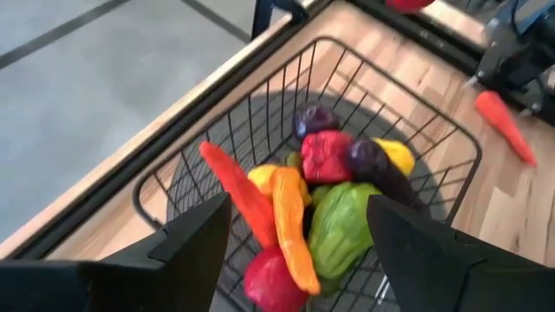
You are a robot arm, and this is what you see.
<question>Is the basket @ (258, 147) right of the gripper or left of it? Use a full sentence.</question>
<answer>Relative to the gripper, the basket @ (258, 147) is on the left.</answer>
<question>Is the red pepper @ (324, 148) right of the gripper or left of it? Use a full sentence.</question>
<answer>Relative to the gripper, the red pepper @ (324, 148) is on the right.</answer>
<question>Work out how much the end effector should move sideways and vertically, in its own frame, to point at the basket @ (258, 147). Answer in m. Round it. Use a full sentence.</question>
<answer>The alignment correction needed for the basket @ (258, 147) in the gripper frame is 0.04 m to the left and 0.06 m down.</answer>
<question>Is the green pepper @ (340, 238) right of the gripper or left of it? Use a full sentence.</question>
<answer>Relative to the gripper, the green pepper @ (340, 238) is on the right.</answer>
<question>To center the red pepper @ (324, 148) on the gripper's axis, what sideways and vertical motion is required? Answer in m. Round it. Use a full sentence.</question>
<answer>The alignment correction needed for the red pepper @ (324, 148) in the end effector's frame is 0.04 m to the right and 0.04 m down.</answer>
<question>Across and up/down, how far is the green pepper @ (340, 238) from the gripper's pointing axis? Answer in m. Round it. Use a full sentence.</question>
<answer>In the gripper's frame, pointing the fingers straight at the green pepper @ (340, 238) calls for a shift of 0.05 m to the right and 0.11 m down.</answer>
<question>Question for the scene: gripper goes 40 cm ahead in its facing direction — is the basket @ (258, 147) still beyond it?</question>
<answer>No.</answer>
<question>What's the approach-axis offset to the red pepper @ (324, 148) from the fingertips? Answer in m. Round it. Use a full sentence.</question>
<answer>The approach depth from the fingertips to the red pepper @ (324, 148) is about 0.20 m.</answer>
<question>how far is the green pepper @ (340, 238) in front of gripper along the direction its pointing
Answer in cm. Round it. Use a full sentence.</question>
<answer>The approach depth from the fingertips to the green pepper @ (340, 238) is about 13 cm.</answer>
